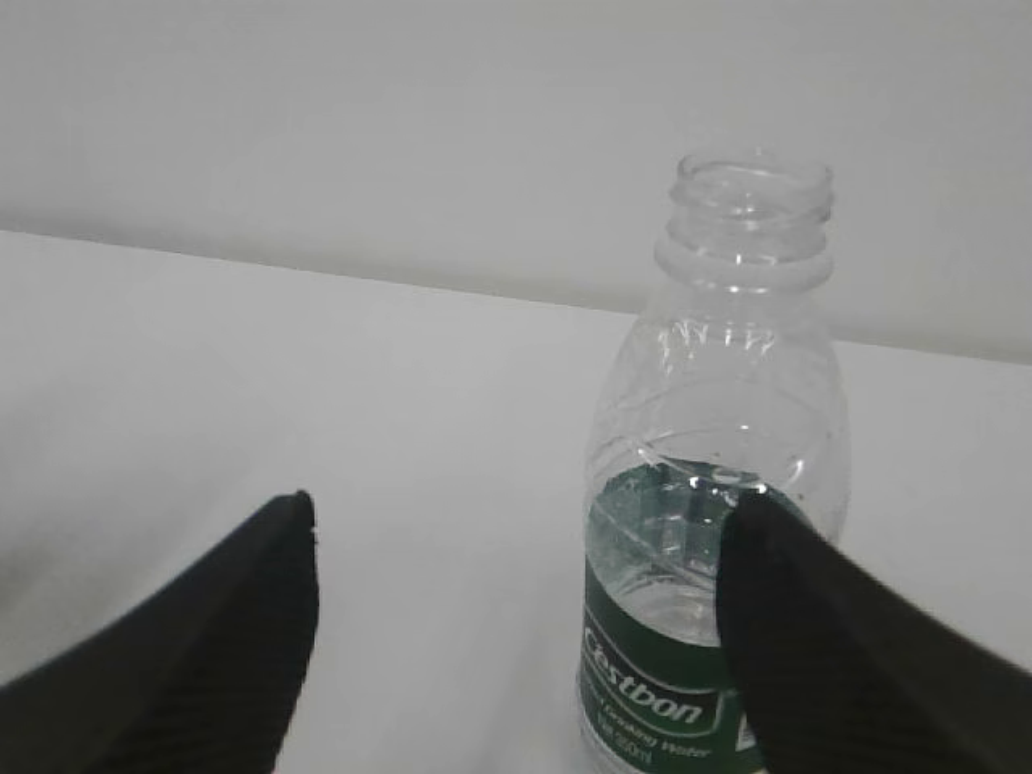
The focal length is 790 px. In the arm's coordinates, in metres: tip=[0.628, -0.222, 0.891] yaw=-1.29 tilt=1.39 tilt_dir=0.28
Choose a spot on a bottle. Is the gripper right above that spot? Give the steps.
Bottle: pixel (710, 486)
Spot straight below the gripper: below the image
Offset right in the image ≈ 0.043 m
Offset up in the image ≈ 0.036 m
Image right, in the arm's axes = (cos(yaw), sin(yaw)) = (cos(-1.29), sin(-1.29)) = (0.277, -0.961)
Image up, in the arm's axes = (-sin(yaw), cos(yaw)) = (0.961, 0.277)
Move = offset right · image right + offset up · image up = 0.043 · (0.277, -0.961) + 0.036 · (0.961, 0.277) = (0.047, -0.031) m
Target = tip + move = (0.628, -0.222) + (0.047, -0.031) = (0.675, -0.253) m
Distance to move = √(0.047² + (-0.031)²) = 0.056 m
Lined up (within 0.02 m)? 0.056 ≥ 0.02, so no
